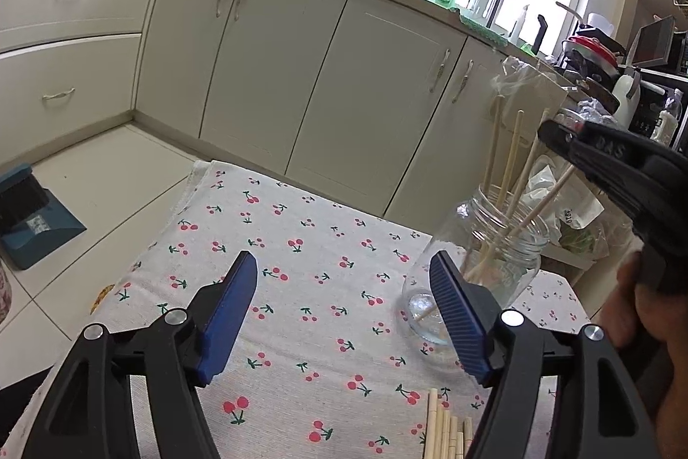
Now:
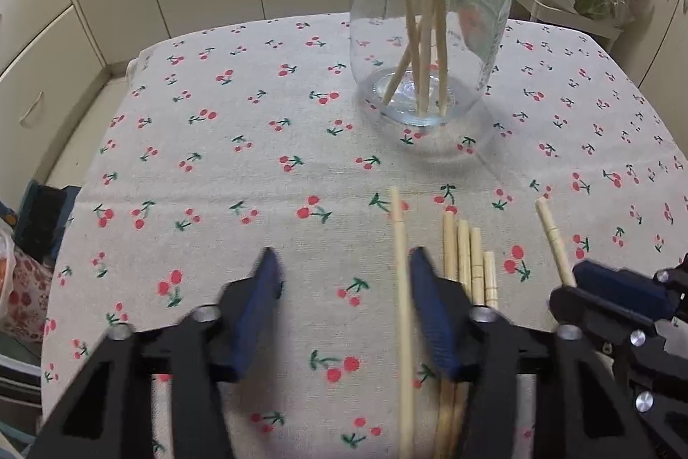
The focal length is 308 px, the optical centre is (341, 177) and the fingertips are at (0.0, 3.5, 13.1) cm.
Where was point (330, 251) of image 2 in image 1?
[366, 415]
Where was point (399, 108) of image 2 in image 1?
[425, 327]
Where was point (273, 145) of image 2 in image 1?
[332, 326]
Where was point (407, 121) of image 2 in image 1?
[426, 337]
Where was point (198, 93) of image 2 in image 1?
[271, 248]
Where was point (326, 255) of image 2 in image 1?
[363, 417]
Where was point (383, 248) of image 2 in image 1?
[399, 420]
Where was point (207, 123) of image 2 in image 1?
[279, 282]
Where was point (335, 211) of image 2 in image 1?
[373, 390]
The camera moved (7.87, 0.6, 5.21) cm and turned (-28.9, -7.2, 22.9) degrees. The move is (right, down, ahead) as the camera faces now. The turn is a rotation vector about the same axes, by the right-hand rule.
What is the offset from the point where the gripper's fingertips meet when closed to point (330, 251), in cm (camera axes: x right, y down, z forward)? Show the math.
Same point in image 1: (366, 415)
Lens distortion: too large to triangulate
Depth ≈ 13.2 cm
Right of the camera = (x - centre x) · depth / focal length = (330 - 341) · 13.2 / 308 = -0.5 cm
Down from the camera = (y - centre y) · depth / focal length = (251 - 177) · 13.2 / 308 = 3.2 cm
From the fingertips = (right, down, depth) - fingertips = (-0.5, 3.2, 13.2) - (0.0, 3.5, 13.1) = (-0.5, -0.3, 0.1) cm
Would the fingertips close on that exact spot? yes
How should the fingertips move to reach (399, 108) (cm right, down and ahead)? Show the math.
Same point in image 1: (425, 327)
Lens distortion: too large to triangulate
Depth ≈ 17.1 cm
Right of the camera ≈ 3.3 cm
Down from the camera ≈ -4.0 cm
From the fingertips = (right, down, depth) - fingertips = (3.3, -4.0, 17.1) - (0.0, 3.5, 13.1) = (3.3, -7.5, 4.0) cm
Would the fingertips close on that exact spot? no
